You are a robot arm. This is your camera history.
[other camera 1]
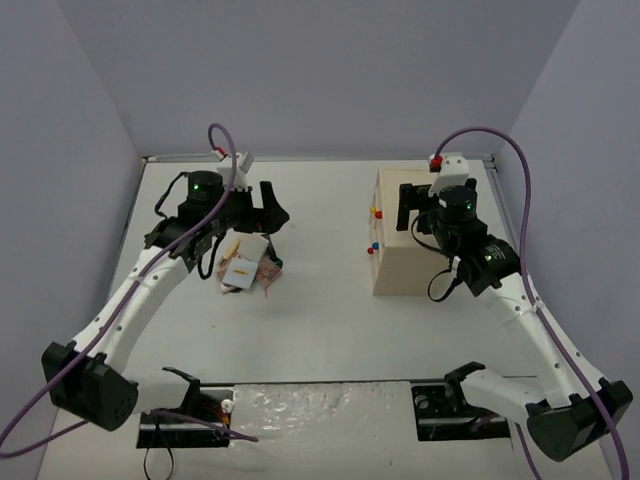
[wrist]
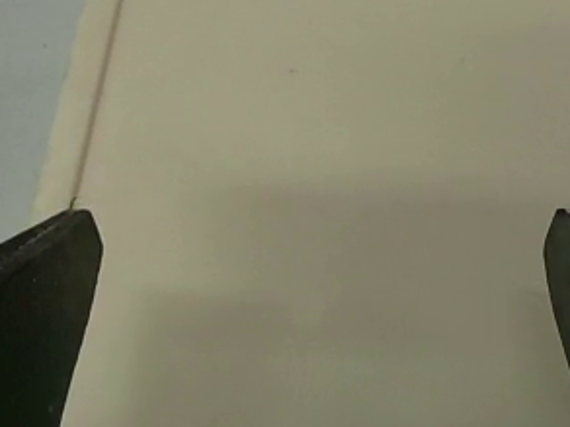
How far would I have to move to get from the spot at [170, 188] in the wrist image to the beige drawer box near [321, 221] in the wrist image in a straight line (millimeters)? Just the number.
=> 40
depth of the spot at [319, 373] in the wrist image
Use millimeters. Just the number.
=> 188
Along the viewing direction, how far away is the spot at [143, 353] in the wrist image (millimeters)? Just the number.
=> 191
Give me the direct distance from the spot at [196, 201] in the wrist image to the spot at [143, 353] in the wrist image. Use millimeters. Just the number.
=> 39
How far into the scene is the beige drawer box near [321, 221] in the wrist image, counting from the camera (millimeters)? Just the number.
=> 197
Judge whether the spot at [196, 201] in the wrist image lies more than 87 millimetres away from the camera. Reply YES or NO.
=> YES
